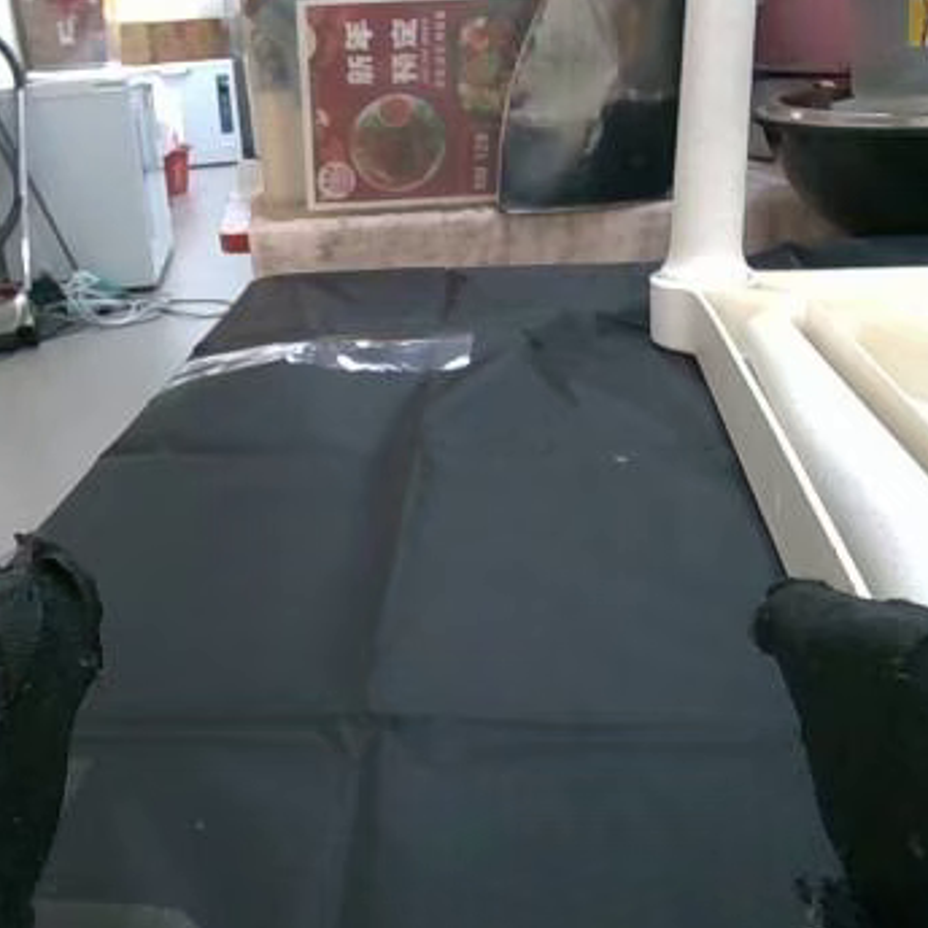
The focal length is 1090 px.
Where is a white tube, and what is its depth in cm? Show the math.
Position in the image: (710, 203)
Edge pixels: (681, 83), (751, 90)
Span in the image = √((751 - 681)² + (90 - 83)²) = 70 px
Actual span ≈ 3.5 cm
Depth = focal length × actual span / span in the image = 1090 × 3.5 / 70 = 54.5 cm
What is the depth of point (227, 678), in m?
0.315
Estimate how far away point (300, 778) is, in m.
0.270
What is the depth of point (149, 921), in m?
0.230
